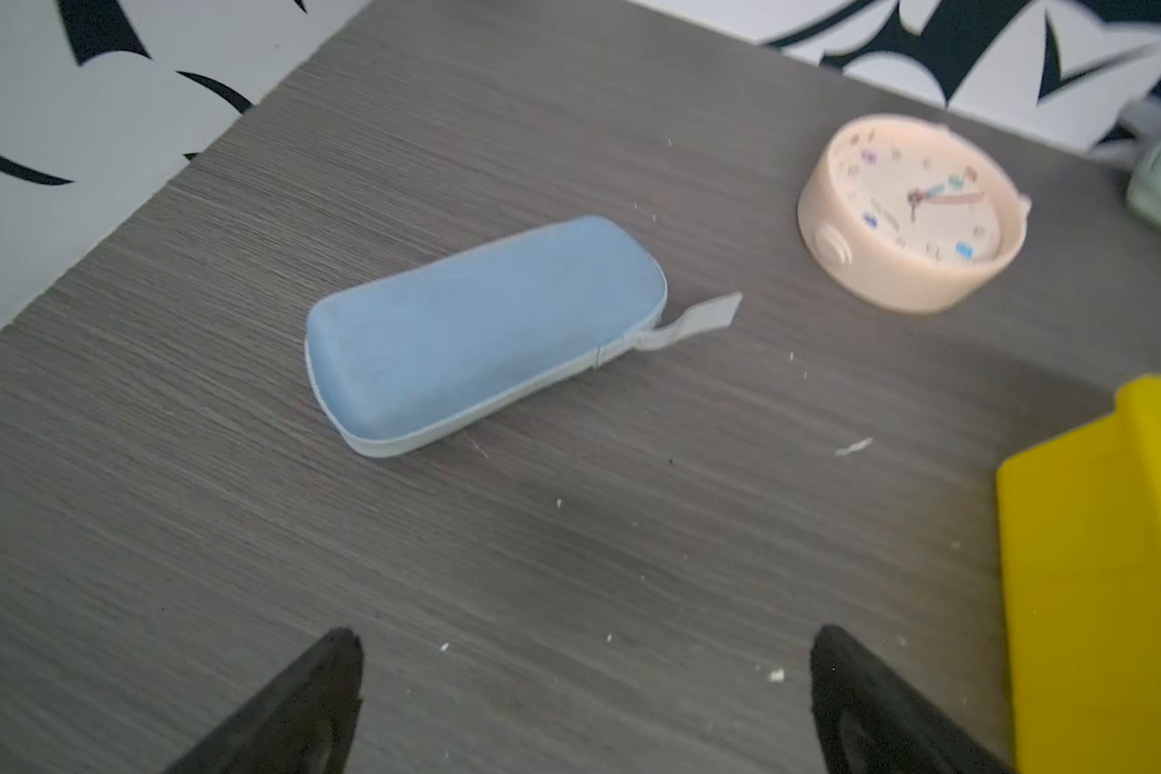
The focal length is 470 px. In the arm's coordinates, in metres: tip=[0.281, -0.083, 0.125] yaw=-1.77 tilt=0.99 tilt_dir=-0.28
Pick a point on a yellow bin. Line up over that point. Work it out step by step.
Yellow bin: pixel (1116, 497)
Spot straight below the gripper: (537, 671)
Error right in the picture ≈ 0.229 m
Error up in the picture ≈ 0.053 m
Picture right, in the arm's axes = (cos(yaw), sin(yaw)) = (cos(-1.77), sin(-1.77)) = (-0.198, -0.980)
Picture up, in the arm's axes = (-sin(yaw), cos(yaw)) = (0.980, -0.198)
Move = error right · picture right + error up · picture up = 0.229 · (-0.198, -0.980) + 0.053 · (0.980, -0.198) = (0.007, -0.235) m
Goal = tip + move = (0.281, -0.083) + (0.007, -0.235) = (0.288, -0.318) m
Distance to move = √(0.007² + (-0.235)²) = 0.235 m
Lined up already (within 0.02 m)? 0.235 ≥ 0.02, so no
